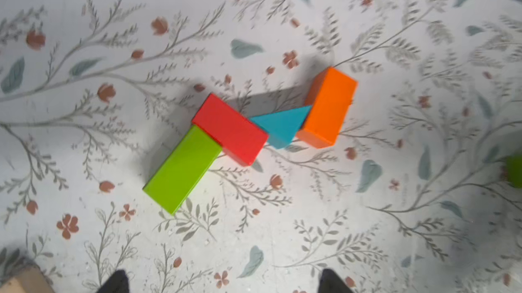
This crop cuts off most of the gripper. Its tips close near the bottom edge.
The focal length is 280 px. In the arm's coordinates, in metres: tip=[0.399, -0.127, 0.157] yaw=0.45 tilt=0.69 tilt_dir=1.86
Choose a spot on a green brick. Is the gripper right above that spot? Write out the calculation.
Green brick: pixel (181, 169)
Where the gripper would land: (199, 227)
Offset right in the image ≈ -0.015 m
Offset up in the image ≈ 0.042 m
Image right, in the arm's axes = (cos(yaw), sin(yaw)) = (cos(0.45), sin(0.45)) = (0.900, 0.435)
Image up, in the arm's axes = (-sin(yaw), cos(yaw)) = (-0.435, 0.900)
Move = offset right × image right + offset up × image up = -0.015 × (0.900, 0.435) + 0.042 × (-0.435, 0.900) = (-0.032, 0.031) m
Goal = tip + move = (0.399, -0.127) + (-0.032, 0.031) = (0.367, -0.096) m
Length of the move = √((-0.032)² + 0.031²) = 0.045 m
Lined up (within 0.02 m)? 0.045 ≥ 0.02, so no
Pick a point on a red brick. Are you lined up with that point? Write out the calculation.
Red brick: pixel (229, 128)
Where the gripper would land: (199, 227)
Offset right in the image ≈ 0.022 m
Offset up in the image ≈ 0.073 m
Image right, in the arm's axes = (cos(yaw), sin(yaw)) = (cos(0.45), sin(0.45)) = (0.900, 0.435)
Image up, in the arm's axes = (-sin(yaw), cos(yaw)) = (-0.435, 0.900)
Move = offset right × image right + offset up × image up = 0.022 × (0.900, 0.435) + 0.073 × (-0.435, 0.900) = (-0.012, 0.075) m
Goal = tip + move = (0.399, -0.127) + (-0.012, 0.075) = (0.387, -0.052) m
Length of the move = √((-0.012)² + 0.075²) = 0.076 m
Lined up (within 0.02 m)? 0.076 ≥ 0.02, so no
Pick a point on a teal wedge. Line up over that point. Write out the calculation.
Teal wedge: pixel (281, 128)
Where the gripper would land: (199, 227)
Offset right in the image ≈ 0.063 m
Offset up in the image ≈ 0.074 m
Image right, in the arm's axes = (cos(yaw), sin(yaw)) = (cos(0.45), sin(0.45)) = (0.900, 0.435)
Image up, in the arm's axes = (-sin(yaw), cos(yaw)) = (-0.435, 0.900)
Move = offset right × image right + offset up × image up = 0.063 × (0.900, 0.435) + 0.074 × (-0.435, 0.900) = (0.025, 0.094) m
Goal = tip + move = (0.399, -0.127) + (0.025, 0.094) = (0.424, -0.033) m
Length of the move = √(0.025² + 0.094²) = 0.097 m
Lined up already (within 0.02 m)? 0.097 ≥ 0.02, so no
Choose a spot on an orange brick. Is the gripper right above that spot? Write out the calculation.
Orange brick: pixel (328, 107)
Where the gripper would land: (199, 227)
Offset right in the image ≈ 0.107 m
Offset up in the image ≈ 0.092 m
Image right, in the arm's axes = (cos(yaw), sin(yaw)) = (cos(0.45), sin(0.45)) = (0.900, 0.435)
Image up, in the arm's axes = (-sin(yaw), cos(yaw)) = (-0.435, 0.900)
Move = offset right × image right + offset up × image up = 0.107 × (0.900, 0.435) + 0.092 × (-0.435, 0.900) = (0.056, 0.129) m
Goal = tip + move = (0.399, -0.127) + (0.056, 0.129) = (0.455, 0.002) m
Length of the move = √(0.056² + 0.129²) = 0.141 m
Lined up (within 0.02 m)? 0.141 ≥ 0.02, so no
